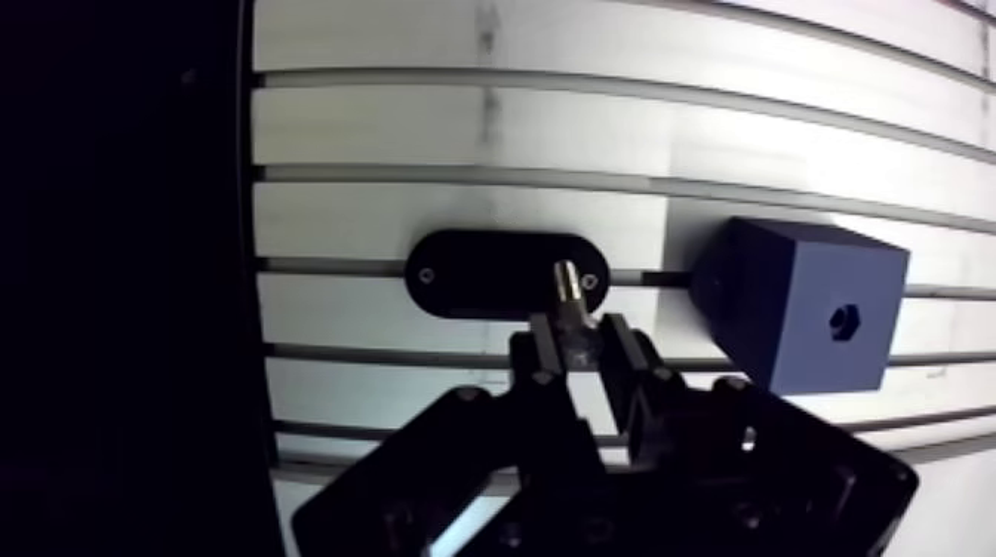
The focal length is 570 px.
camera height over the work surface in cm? 28.7
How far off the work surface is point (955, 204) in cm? 0.0
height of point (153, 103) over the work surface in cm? 1.7
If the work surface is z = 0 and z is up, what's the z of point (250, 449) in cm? 1.5
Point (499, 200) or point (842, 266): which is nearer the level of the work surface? point (499, 200)
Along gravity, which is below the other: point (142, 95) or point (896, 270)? point (142, 95)
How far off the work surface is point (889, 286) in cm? 7.0
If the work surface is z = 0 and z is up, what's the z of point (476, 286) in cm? 1.7
